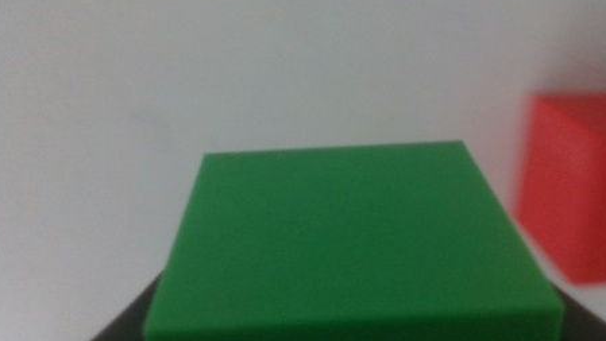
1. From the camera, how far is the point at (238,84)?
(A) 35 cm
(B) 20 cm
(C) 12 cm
B
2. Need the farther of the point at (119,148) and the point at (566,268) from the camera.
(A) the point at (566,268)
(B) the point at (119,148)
B
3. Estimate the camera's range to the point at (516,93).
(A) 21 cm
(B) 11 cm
A
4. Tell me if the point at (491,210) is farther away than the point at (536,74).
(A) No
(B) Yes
A
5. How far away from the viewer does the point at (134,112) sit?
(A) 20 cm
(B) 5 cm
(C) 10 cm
A
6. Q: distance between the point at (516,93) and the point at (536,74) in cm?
1 cm
